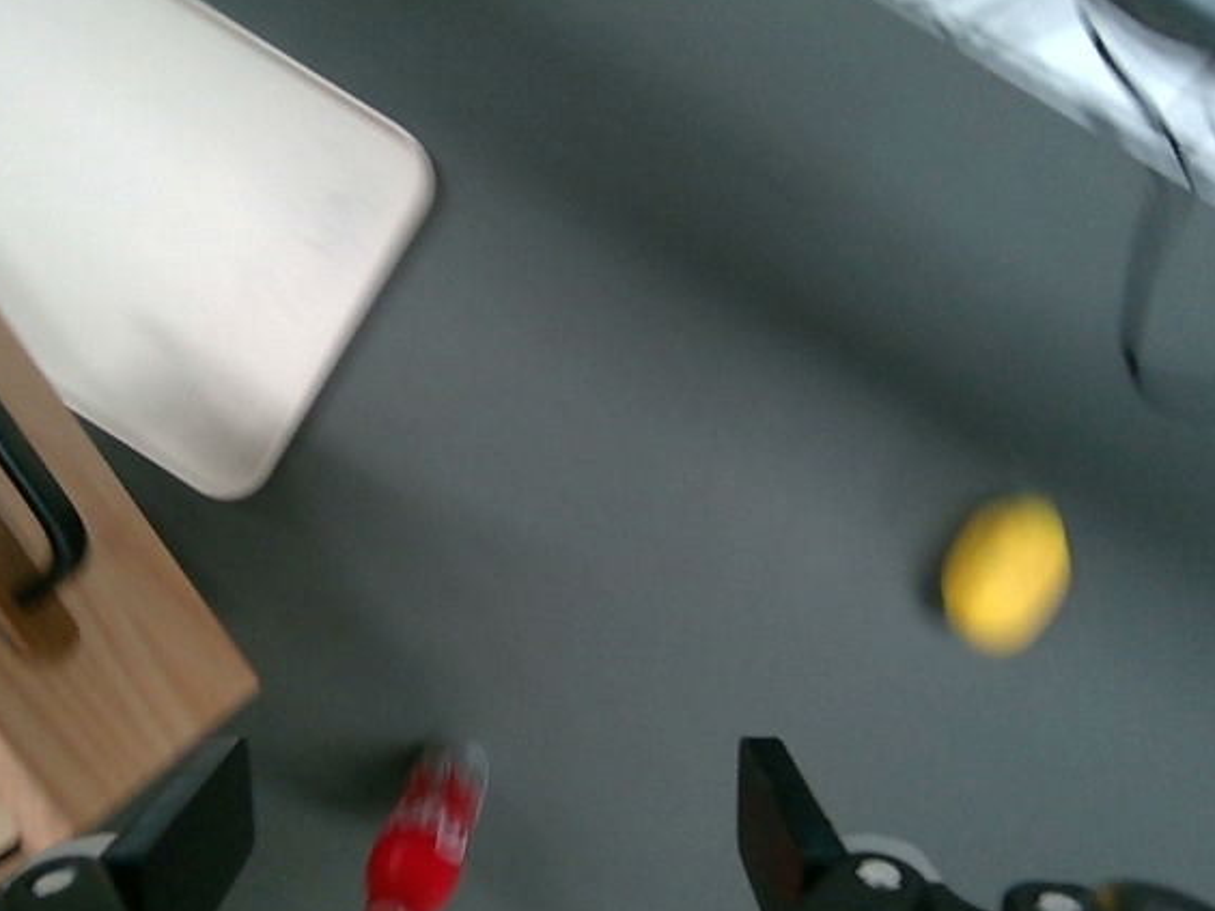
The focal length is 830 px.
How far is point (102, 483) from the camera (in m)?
0.332
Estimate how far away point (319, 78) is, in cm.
52.6
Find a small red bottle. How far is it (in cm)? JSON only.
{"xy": [416, 860], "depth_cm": 44.6}
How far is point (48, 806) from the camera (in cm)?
25.0
